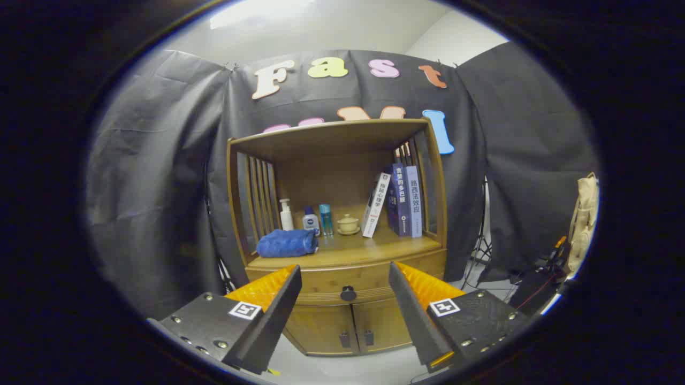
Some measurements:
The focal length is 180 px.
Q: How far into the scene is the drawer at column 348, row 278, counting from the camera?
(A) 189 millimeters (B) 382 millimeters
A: (B)
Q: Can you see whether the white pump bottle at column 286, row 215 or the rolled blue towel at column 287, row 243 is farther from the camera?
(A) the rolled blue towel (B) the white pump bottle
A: (B)
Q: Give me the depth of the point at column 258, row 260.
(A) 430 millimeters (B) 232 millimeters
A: (A)
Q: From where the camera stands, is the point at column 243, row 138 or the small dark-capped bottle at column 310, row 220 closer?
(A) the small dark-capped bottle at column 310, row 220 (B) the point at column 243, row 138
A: (B)
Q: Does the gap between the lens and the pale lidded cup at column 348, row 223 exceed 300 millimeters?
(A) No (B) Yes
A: (B)
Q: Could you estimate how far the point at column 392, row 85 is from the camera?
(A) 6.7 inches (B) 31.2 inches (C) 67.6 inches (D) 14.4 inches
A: (B)
